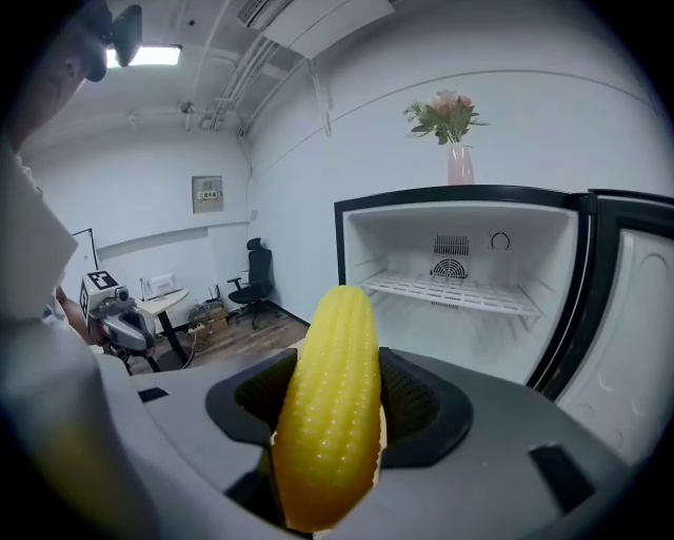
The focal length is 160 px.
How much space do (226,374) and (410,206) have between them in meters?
0.274

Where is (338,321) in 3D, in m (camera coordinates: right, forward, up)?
(0.000, 0.099, -0.033)

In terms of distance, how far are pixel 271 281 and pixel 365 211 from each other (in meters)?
2.403

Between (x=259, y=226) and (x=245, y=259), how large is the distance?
609 mm

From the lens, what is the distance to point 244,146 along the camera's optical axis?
2.072 metres

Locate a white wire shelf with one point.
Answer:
[453,293]

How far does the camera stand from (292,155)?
1.488 metres

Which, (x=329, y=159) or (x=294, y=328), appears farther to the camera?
(x=294, y=328)

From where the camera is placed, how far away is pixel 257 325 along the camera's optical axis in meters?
2.021

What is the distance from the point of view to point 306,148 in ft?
4.361

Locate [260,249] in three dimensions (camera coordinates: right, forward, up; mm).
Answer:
(-1149, 2216, 297)

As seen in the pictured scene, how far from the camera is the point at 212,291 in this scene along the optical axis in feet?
6.665

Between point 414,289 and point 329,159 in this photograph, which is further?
point 329,159

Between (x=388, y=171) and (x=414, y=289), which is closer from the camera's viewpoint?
(x=414, y=289)

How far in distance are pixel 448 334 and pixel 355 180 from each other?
111.1 centimetres

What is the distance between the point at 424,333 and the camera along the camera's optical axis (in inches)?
17.45

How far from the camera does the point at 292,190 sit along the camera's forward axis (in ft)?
5.228

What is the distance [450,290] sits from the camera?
0.282 metres
